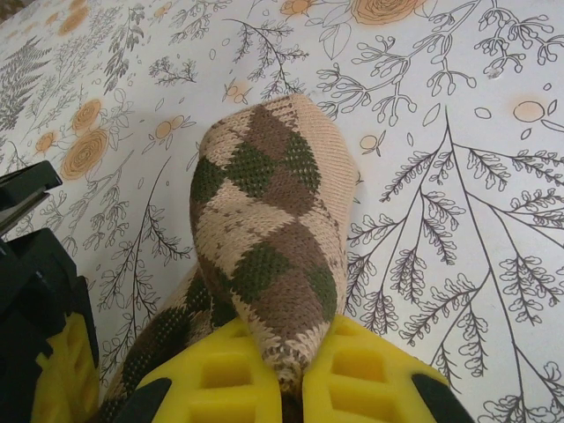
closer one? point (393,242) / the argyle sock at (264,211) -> The argyle sock at (264,211)
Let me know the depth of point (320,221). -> About 9.0 cm
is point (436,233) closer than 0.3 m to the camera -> Yes
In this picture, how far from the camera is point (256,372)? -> About 6.6 cm
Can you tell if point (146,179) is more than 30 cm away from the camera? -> No
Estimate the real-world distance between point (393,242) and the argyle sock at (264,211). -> About 5.0 cm
